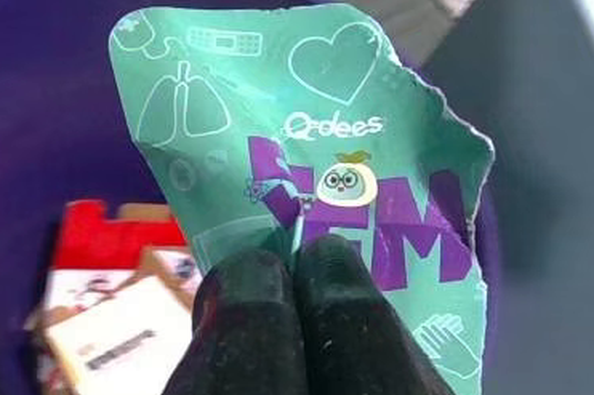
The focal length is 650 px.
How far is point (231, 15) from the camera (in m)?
0.13
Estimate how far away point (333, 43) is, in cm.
13.0
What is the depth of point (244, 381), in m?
0.06
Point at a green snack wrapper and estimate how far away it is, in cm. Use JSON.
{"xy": [282, 128], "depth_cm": 12.9}
